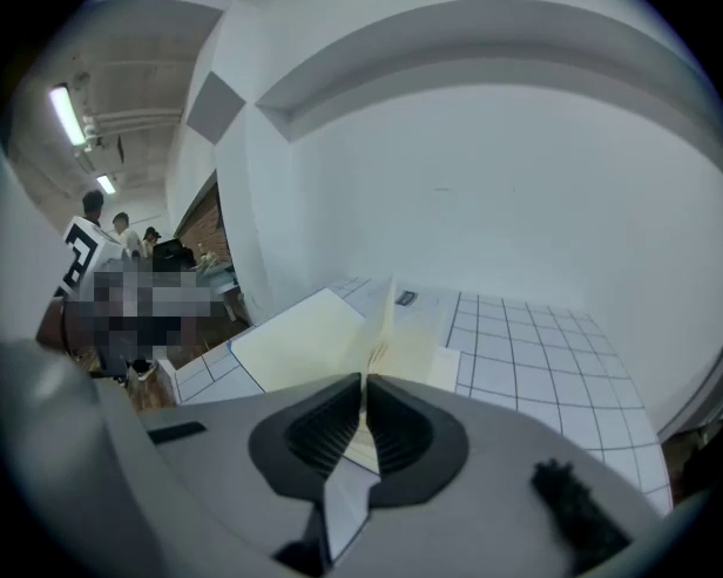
Pick the nearer of the surface at (x=439, y=373) and the surface at (x=328, y=126).
=> surface at (x=439, y=373)
Say how far the surface at (x=457, y=240) is from the surface at (x=470, y=330). Report lengths in inches. Digits only.
=> 9.4
What's the camera's distance to the surface at (x=472, y=237)? Report lengths in inches. Digits only.
=> 15.8
